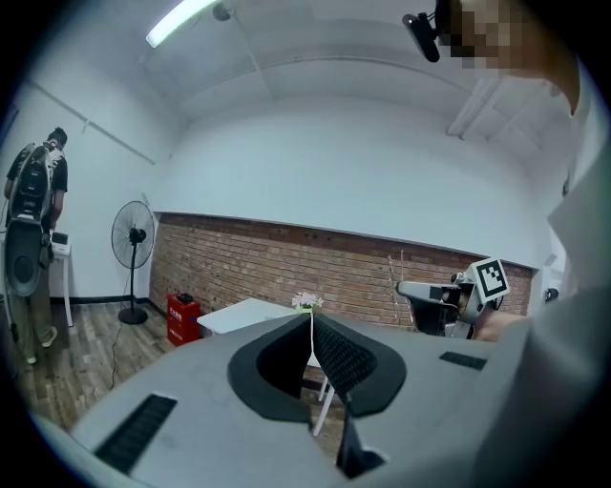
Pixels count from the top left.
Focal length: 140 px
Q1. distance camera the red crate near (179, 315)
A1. About 99.1 centimetres.

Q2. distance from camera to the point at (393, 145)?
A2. About 102.6 centimetres.

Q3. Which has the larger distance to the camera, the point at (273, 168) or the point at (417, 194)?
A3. The point at (273, 168).

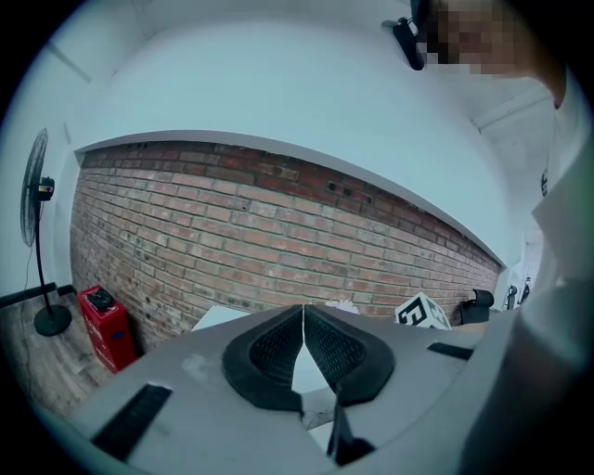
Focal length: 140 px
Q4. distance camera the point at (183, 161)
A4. About 50.4 centimetres.

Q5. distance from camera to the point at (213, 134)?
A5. About 41.5 centimetres.

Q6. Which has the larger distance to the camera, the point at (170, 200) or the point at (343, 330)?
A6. The point at (170, 200).

